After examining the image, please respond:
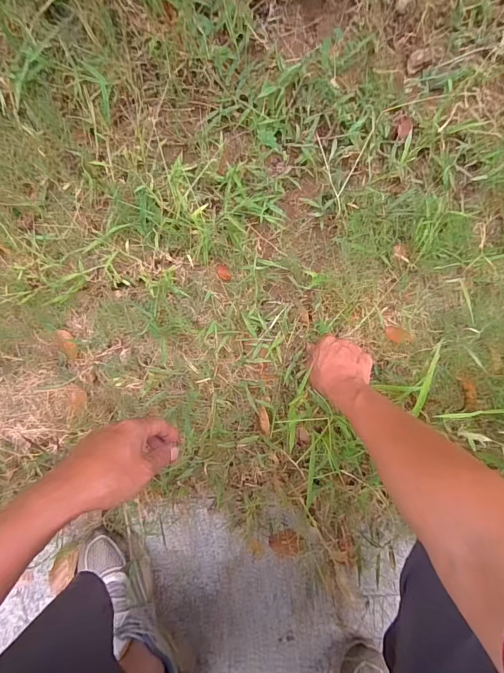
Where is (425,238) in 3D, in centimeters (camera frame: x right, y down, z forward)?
(26.5, -15.0, 57.3)

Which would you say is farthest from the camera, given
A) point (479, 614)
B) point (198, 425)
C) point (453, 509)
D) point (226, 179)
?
point (198, 425)

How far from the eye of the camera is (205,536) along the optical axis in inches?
23.82

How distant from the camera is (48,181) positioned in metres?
0.576

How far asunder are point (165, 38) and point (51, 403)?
0.585 metres

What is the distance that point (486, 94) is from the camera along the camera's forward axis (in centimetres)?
58.6

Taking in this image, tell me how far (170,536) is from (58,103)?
27.60 inches

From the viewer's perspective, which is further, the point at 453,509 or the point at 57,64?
the point at 57,64

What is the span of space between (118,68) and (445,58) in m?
0.505

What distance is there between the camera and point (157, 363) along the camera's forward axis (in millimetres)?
624

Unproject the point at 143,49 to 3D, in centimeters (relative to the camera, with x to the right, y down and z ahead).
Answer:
(-16.1, -42.3, 55.3)

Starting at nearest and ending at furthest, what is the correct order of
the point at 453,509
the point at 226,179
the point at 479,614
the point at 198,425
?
the point at 479,614
the point at 453,509
the point at 226,179
the point at 198,425

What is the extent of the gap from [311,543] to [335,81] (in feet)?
2.374

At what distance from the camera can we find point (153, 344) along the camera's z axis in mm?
623

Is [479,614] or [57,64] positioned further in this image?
[57,64]

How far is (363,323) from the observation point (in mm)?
614

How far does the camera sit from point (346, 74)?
0.577 metres

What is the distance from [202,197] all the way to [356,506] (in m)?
0.542

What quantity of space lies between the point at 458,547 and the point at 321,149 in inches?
20.52

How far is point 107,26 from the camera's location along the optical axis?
53.6cm

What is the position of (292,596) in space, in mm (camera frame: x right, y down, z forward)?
(64, 412, 594)

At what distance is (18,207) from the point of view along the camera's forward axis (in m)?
0.598

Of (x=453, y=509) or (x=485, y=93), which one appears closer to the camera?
(x=453, y=509)
